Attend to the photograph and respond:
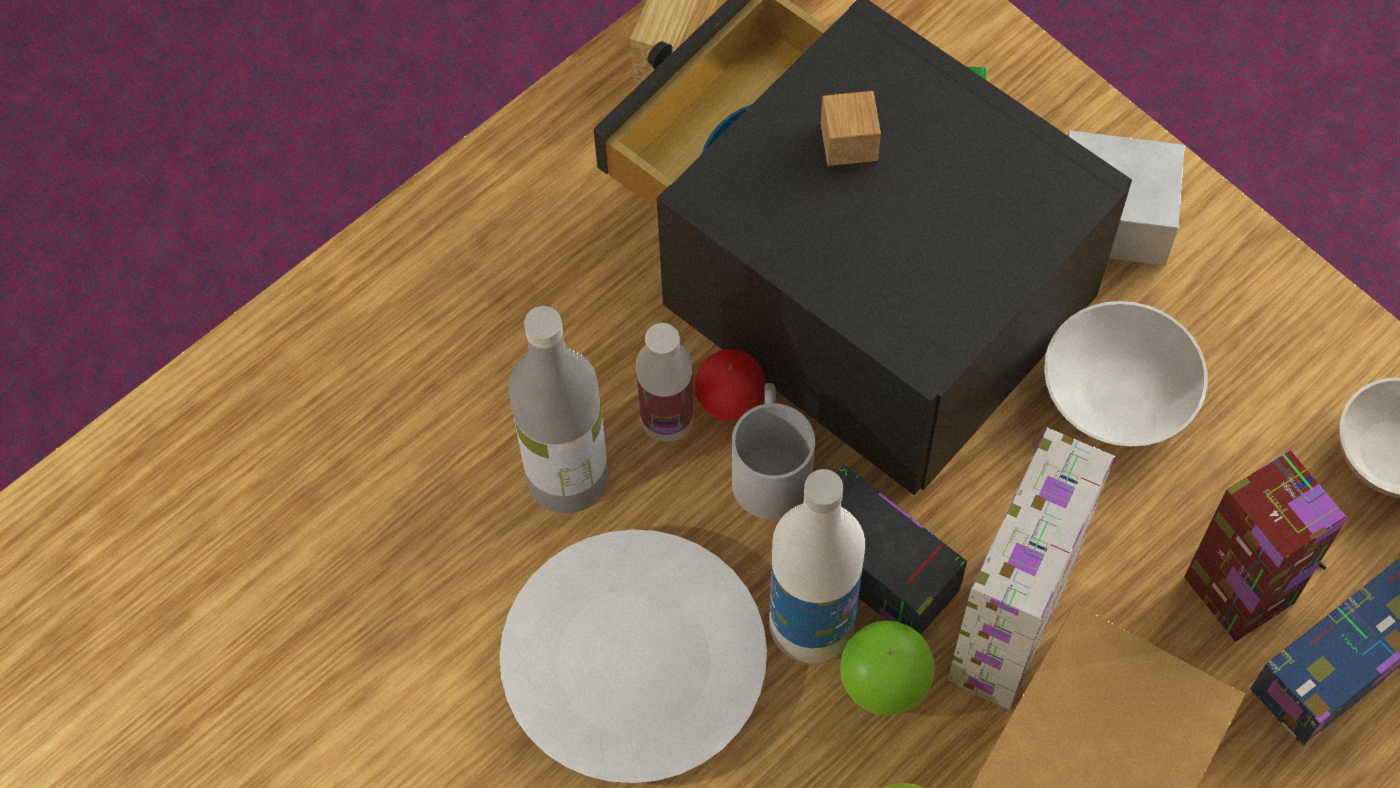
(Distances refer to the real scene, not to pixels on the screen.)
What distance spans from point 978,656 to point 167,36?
2011mm

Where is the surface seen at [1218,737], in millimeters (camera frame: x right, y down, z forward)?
(429, 284, 1867)

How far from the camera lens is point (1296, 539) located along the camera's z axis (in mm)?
1835

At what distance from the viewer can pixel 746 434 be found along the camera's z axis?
6.699ft

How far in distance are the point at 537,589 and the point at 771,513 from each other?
8.78 inches

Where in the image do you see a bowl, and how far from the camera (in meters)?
[1126,373], 2.118 meters

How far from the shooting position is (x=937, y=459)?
2037 mm

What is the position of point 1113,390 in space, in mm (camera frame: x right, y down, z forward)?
(387, -3, 2111)

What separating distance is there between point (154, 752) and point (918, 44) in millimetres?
928

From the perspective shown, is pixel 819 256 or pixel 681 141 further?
pixel 681 141

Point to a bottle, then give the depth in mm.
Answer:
(558, 418), 1895 mm

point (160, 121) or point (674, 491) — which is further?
point (160, 121)

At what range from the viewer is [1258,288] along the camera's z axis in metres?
2.16

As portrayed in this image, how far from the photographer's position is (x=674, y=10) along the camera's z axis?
2220 millimetres

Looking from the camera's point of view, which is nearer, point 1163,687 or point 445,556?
point 1163,687

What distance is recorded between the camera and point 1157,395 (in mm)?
2107

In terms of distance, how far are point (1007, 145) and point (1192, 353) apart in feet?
0.90

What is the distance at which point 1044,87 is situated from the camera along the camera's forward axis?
2.27 metres

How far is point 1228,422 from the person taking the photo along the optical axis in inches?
82.63
